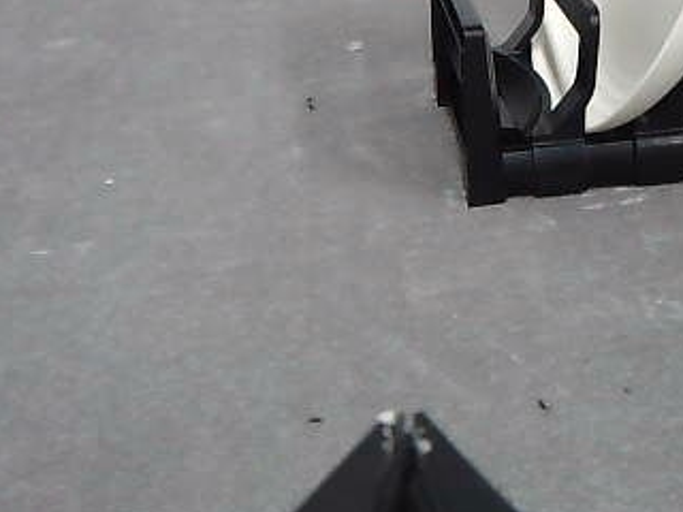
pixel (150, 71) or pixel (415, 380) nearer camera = pixel (415, 380)
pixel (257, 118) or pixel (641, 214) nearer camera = pixel (641, 214)
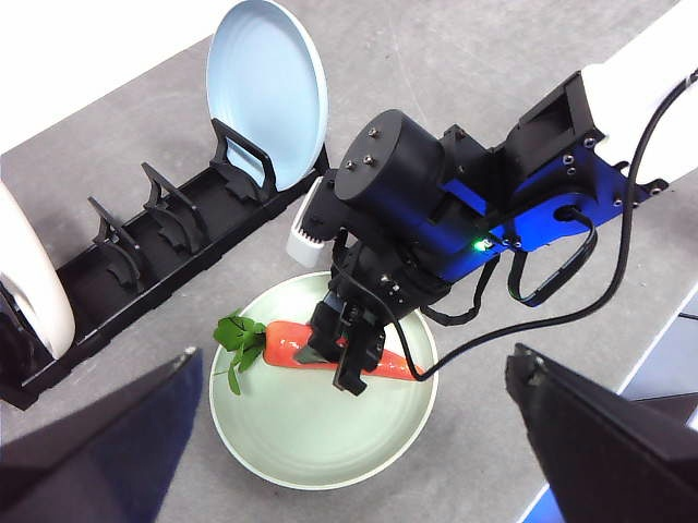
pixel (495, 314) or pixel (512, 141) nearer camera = pixel (512, 141)
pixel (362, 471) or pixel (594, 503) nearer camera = pixel (594, 503)
